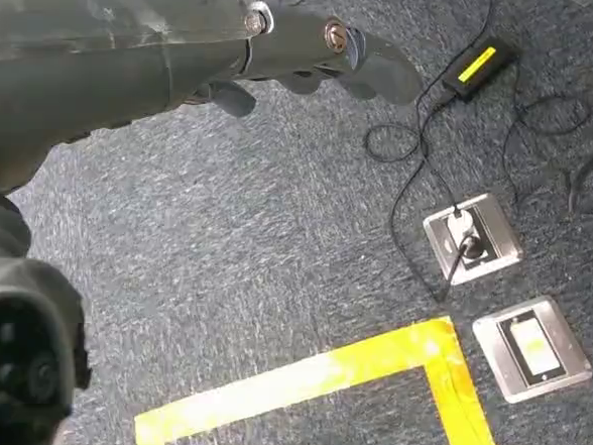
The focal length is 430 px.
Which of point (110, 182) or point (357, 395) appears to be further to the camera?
point (110, 182)

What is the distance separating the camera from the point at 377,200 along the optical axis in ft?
2.32

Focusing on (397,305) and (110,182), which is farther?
(110,182)

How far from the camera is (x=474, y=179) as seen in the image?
654mm

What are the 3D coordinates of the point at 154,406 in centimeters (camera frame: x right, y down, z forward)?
(-25.2, 32.8, 77.5)

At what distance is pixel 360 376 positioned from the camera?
2.109ft

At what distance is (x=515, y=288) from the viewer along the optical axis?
590 mm

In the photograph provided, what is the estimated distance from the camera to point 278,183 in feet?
2.61

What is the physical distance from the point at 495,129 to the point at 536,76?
0.347ft

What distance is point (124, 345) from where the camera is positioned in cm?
83.9

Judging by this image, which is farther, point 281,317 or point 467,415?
point 281,317

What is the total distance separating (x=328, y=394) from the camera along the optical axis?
0.66m

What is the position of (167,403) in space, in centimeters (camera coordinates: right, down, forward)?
(-22.6, 31.9, 76.6)

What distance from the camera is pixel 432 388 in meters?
0.60

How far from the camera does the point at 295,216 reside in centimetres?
76.2

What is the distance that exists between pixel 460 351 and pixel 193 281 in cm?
48.1

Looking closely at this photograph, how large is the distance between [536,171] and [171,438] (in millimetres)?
735

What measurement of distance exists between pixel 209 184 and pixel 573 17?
2.255 ft

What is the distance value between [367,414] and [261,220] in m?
0.37

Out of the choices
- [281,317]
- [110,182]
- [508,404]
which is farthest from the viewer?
[110,182]

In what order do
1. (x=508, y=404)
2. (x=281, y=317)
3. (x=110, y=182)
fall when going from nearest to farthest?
1. (x=508, y=404)
2. (x=281, y=317)
3. (x=110, y=182)

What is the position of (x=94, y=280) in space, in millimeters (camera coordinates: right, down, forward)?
(-419, 120, 913)

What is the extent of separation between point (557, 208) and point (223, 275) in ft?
1.81
